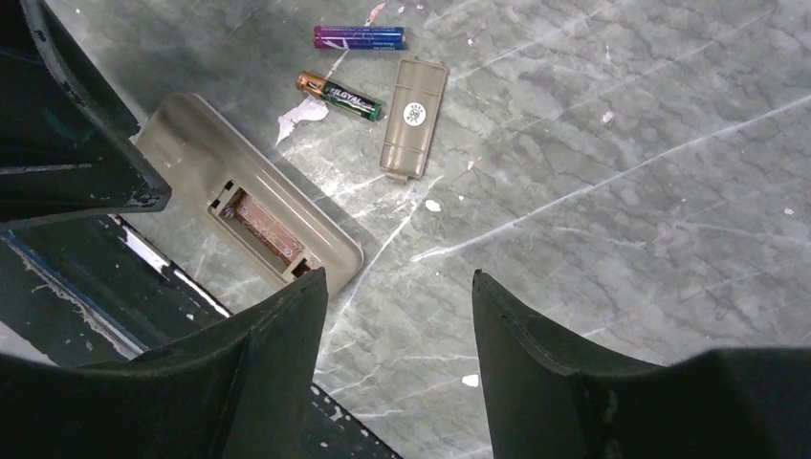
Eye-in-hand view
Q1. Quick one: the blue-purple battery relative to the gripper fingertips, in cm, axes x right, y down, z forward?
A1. [-3.2, -10.8, 4.6]

